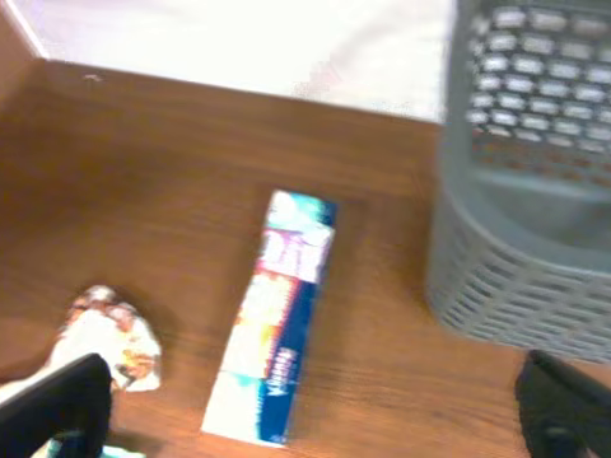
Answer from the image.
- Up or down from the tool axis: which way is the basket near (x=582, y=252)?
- Down.
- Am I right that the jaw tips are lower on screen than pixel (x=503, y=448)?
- No.
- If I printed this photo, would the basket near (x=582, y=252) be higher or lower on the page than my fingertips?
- Higher.
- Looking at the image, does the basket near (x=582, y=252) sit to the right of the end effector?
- Yes.
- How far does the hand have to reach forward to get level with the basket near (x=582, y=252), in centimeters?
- Roughly 11.1 centimeters.
